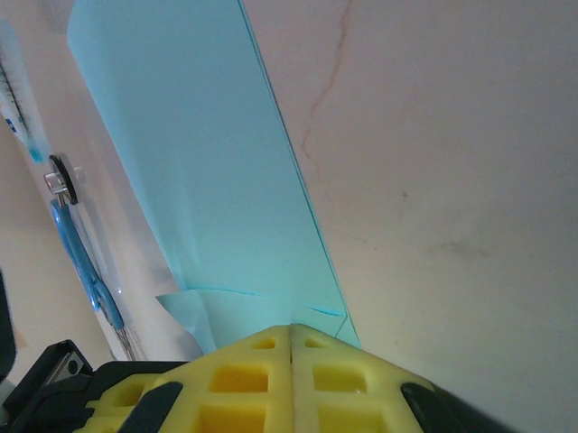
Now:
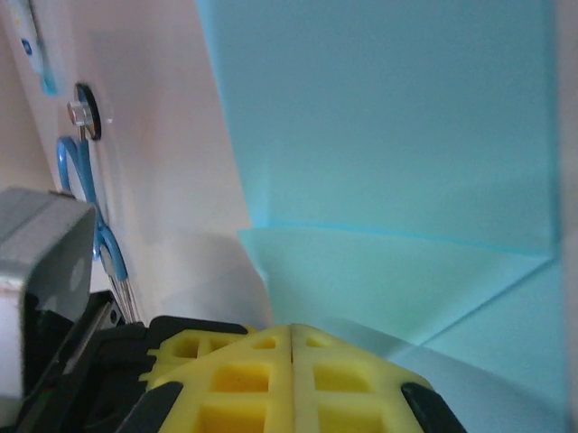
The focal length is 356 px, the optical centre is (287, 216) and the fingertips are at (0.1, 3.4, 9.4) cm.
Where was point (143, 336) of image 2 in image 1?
[85, 386]
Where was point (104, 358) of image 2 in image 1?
[39, 418]
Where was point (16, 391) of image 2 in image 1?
out of view
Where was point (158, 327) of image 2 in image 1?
[103, 375]
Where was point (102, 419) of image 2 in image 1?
out of view
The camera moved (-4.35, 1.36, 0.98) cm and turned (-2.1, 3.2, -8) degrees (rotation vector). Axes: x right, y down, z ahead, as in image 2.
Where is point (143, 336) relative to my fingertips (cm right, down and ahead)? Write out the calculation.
Match in image 1: (85, 386)
Lens distortion: small
Corrected for the turn = (85, 386) rotated by (2.1, -3.2, 8) degrees = (40, 344)
Shift in x = 40 − 143 = -103 px
Pixels from centre = 40 − 287 = -247 px
Depth = (focal length × move right − pixels from centre × move ahead) / shift = (356 × (-4.35) − (-247) × 0.98) / (-103) = (-1548.6 − (-242.06)) / (-103) = -1306.54 / (-103) = 12.7 cm
Right of the camera = (x − centre x) × depth / focal length = (143 − 287) × 12.7 / 356 = -5.1 cm
Down from the camera = (y − centre y) × depth / focal length = (336 − 216) × 12.7 / 356 = 4.3 cm
From the fingertips = (right, down, depth) − fingertips = (-5.1, 4.3, 12.7) − (0.1, 3.4, 9.4) = (-5.2, 0.9, 3.3) cm
Between the fingers? no
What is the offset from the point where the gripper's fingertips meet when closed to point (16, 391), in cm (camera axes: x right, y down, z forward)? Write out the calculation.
Match in image 1: out of view, so can't triangulate
Estimated depth ≈ 10.2 cm
Right of the camera = (x − centre x) × depth / focal length = (16 − 287) × 10.2 / 356 = -7.8 cm
Down from the camera = (y − centre y) × depth / focal length = (391 − 216) × 10.2 / 356 = 5.0 cm
From the fingertips = (right, down, depth) − fingertips = (-7.8, 5.0, 10.2) − (0.1, 3.4, 9.4) = (-7.9, 1.6, 0.8) cm
Between the fingers? no
